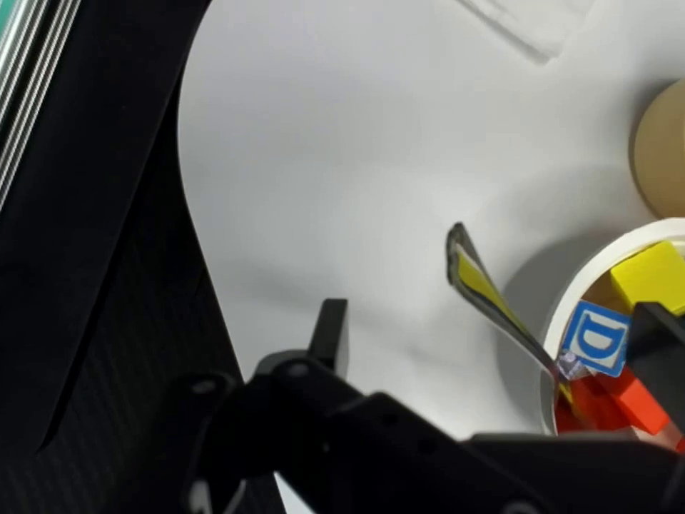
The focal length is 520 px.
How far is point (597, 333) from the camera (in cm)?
25.3
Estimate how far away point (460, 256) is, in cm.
14.7
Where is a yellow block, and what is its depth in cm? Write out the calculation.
Position in the image: (654, 277)
Opposite edges: (636, 254), (679, 315)
Size in pixels = √((679 - 636)² + (315 - 254)²) = 75 px
Actual size ≈ 3.3 cm
Depth = focal length × actual size / size in pixels = 520 × 3.3 / 75 = 22.9 cm
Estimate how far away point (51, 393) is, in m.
0.26
